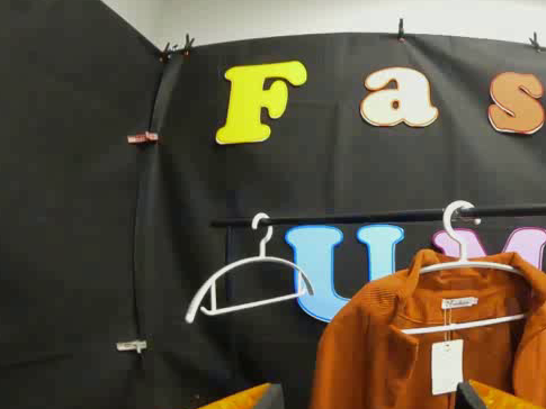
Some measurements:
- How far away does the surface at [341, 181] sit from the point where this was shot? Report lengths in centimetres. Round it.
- 106 centimetres
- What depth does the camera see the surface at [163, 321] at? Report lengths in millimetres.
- 1119 millimetres
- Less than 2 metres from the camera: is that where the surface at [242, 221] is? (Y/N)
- Y
